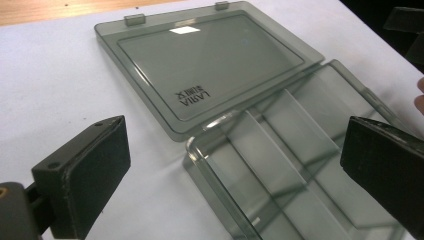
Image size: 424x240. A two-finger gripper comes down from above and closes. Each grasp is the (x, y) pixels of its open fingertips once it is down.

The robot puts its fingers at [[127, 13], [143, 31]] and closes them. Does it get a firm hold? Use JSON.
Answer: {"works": true}

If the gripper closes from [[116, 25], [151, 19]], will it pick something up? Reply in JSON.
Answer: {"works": true}

